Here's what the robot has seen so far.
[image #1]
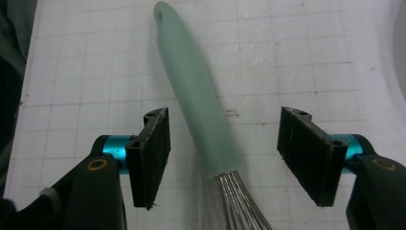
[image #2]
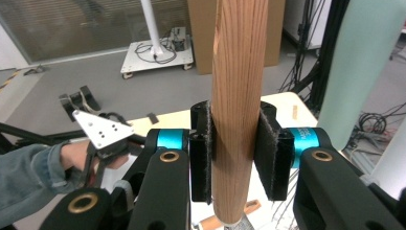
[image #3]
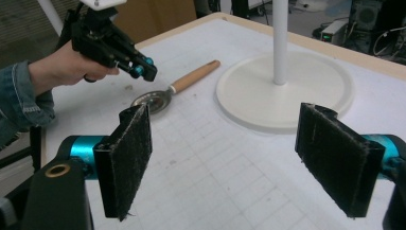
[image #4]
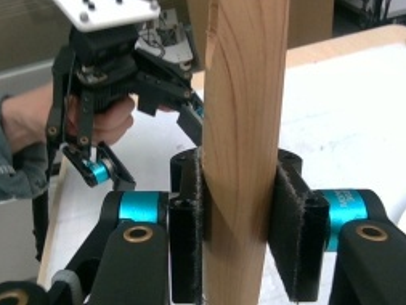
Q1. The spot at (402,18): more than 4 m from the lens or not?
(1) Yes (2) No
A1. 2

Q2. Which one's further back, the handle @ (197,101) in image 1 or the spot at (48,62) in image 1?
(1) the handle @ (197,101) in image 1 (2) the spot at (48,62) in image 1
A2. 2

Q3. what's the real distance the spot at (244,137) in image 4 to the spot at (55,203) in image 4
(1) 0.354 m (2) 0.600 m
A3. 1

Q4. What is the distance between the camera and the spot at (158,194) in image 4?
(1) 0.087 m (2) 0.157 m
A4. 1

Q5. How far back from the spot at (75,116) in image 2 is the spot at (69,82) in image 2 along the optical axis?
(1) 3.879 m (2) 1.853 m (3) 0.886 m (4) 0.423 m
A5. 2

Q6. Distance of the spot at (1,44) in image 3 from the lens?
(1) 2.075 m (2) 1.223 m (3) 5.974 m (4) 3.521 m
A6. 1

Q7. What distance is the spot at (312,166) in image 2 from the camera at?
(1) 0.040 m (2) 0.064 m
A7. 2

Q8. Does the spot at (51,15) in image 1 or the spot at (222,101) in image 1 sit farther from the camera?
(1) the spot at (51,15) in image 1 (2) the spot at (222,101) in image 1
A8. 1

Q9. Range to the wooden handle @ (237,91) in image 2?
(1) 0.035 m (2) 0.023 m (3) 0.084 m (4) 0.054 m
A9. 3

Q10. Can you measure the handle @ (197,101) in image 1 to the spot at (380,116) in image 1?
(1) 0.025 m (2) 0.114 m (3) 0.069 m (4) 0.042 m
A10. 2

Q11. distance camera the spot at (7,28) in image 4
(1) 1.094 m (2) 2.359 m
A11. 2

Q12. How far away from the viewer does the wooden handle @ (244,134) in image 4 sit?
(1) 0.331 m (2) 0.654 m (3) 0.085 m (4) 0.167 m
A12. 3

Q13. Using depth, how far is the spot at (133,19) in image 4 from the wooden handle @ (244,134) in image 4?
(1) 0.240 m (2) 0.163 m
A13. 1

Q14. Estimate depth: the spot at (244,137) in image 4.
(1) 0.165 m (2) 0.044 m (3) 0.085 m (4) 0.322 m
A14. 3

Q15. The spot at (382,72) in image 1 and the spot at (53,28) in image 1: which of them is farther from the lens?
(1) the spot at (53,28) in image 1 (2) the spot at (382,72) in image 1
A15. 1

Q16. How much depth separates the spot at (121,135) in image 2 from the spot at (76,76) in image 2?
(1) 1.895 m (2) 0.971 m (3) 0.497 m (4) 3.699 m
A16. 1

